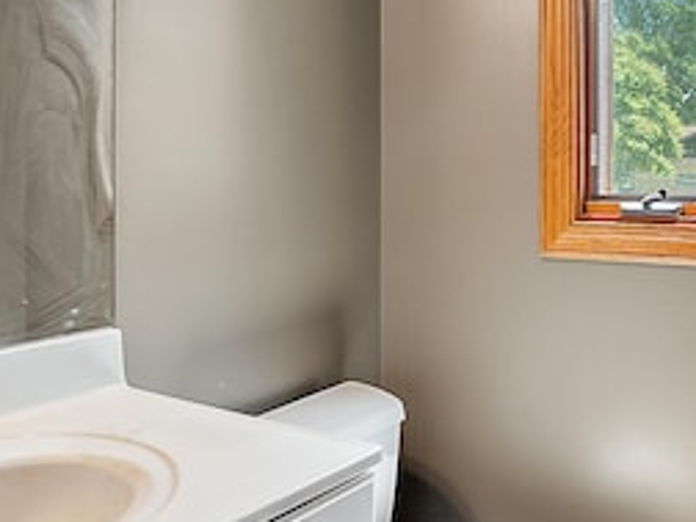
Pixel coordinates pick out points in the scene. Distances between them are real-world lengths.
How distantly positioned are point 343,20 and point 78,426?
1.12m

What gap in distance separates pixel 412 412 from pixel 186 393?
698 mm

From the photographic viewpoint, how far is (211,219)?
1.64m

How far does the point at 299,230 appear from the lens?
1.85 metres

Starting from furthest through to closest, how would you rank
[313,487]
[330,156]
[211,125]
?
[330,156] > [211,125] > [313,487]

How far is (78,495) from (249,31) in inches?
38.1

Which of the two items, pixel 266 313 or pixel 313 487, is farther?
pixel 266 313

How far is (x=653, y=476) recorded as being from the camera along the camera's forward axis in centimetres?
181

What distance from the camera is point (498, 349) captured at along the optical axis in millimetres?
1979

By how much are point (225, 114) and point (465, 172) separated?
1.99 ft

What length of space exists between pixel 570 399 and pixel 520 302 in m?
0.23

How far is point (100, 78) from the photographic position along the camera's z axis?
1.41 meters

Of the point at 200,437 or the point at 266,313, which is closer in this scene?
the point at 200,437

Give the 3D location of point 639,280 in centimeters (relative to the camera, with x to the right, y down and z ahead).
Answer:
(60, 4, 179)

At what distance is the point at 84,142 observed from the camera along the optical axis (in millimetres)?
1405

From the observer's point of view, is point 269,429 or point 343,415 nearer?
point 269,429

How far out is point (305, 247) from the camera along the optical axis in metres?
1.87

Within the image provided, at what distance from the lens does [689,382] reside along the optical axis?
1.75m

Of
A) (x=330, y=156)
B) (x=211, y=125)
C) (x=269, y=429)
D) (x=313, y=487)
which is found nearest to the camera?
(x=313, y=487)

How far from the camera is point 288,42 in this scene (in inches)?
70.2

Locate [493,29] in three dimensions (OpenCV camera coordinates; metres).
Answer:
(0.33, -0.52, 1.90)

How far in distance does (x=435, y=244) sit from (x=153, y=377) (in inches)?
30.5

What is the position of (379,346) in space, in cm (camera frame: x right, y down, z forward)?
(8, 20, 213)
